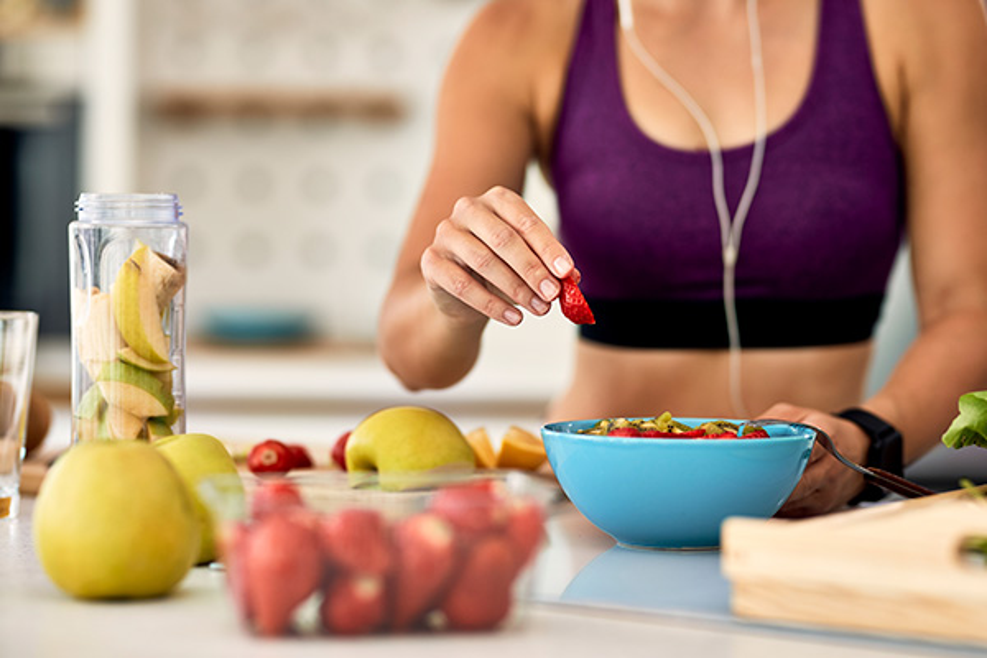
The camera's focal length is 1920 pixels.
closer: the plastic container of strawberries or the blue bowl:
plastic container of strawberries
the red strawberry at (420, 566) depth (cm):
87
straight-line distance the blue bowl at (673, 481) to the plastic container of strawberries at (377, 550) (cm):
25
